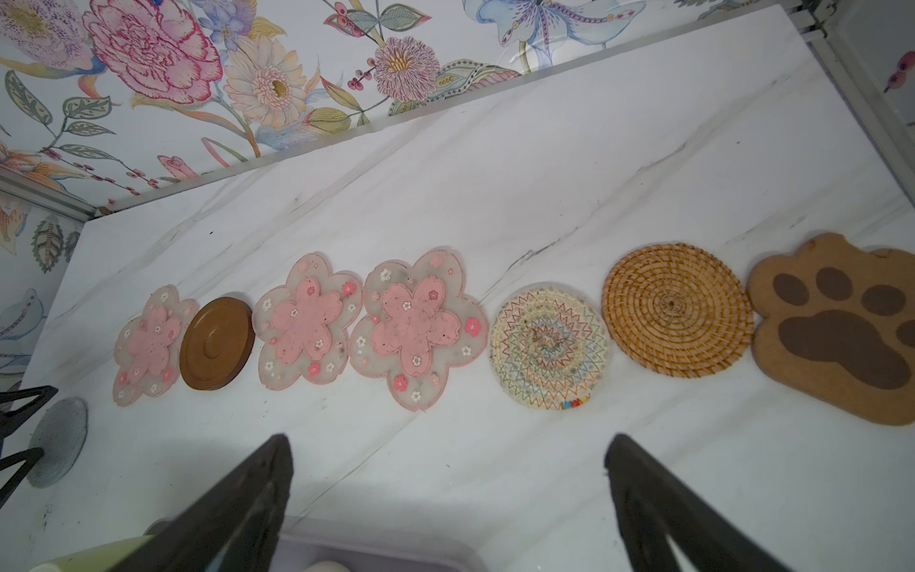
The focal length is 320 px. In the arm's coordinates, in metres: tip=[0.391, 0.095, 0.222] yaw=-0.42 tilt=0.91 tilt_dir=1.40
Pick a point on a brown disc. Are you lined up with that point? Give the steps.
Brown disc: pixel (216, 343)
Spot straight below the gripper: (515, 427)
Offset right in the picture ≈ -0.364 m
Offset up in the picture ≈ 0.091 m
Picture right, in the arm's axes = (cos(yaw), sin(yaw)) = (cos(-0.42), sin(-0.42)) = (0.913, -0.408)
Picture up, in the arm's axes = (-sin(yaw), cos(yaw)) = (0.408, 0.913)
Move = offset right * picture right + offset up * picture up = -0.364 * (0.913, -0.408) + 0.091 * (0.408, 0.913) = (-0.295, 0.232) m
Goal = tip + move = (0.391, 0.095) + (-0.295, 0.232) = (0.096, 0.327) m
Distance to move = sqrt((-0.295)^2 + 0.232^2) = 0.375 m
Lined up (within 0.02 m)? 0.375 >= 0.02, so no
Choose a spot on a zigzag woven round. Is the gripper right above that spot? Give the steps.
Zigzag woven round: pixel (547, 347)
Spot straight below the gripper: (515, 427)
Offset right in the picture ≈ 0.034 m
Offset up in the picture ≈ 0.061 m
Picture right, in the arm's axes = (cos(yaw), sin(yaw)) = (cos(-0.42), sin(-0.42)) = (0.913, -0.408)
Picture up, in the arm's axes = (-sin(yaw), cos(yaw)) = (0.408, 0.913)
Move = offset right * picture right + offset up * picture up = 0.034 * (0.913, -0.408) + 0.061 * (0.408, 0.913) = (0.056, 0.042) m
Goal = tip + move = (0.391, 0.095) + (0.056, 0.042) = (0.447, 0.137) m
Distance to move = sqrt(0.056^2 + 0.042^2) = 0.070 m
Lined up (within 0.02 m)? 0.070 >= 0.02, so no
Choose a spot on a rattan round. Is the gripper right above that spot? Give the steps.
Rattan round: pixel (676, 309)
Spot straight below the gripper: (515, 427)
Offset right in the picture ≈ 0.141 m
Offset up in the picture ≈ 0.084 m
Picture right, in the arm's axes = (cos(yaw), sin(yaw)) = (cos(-0.42), sin(-0.42)) = (0.913, -0.408)
Picture up, in the arm's axes = (-sin(yaw), cos(yaw)) = (0.408, 0.913)
Move = offset right * picture right + offset up * picture up = 0.141 * (0.913, -0.408) + 0.084 * (0.408, 0.913) = (0.163, 0.019) m
Goal = tip + move = (0.391, 0.095) + (0.163, 0.019) = (0.554, 0.114) m
Distance to move = sqrt(0.163^2 + 0.019^2) = 0.164 m
Lined up (within 0.02 m)? 0.164 >= 0.02, so no
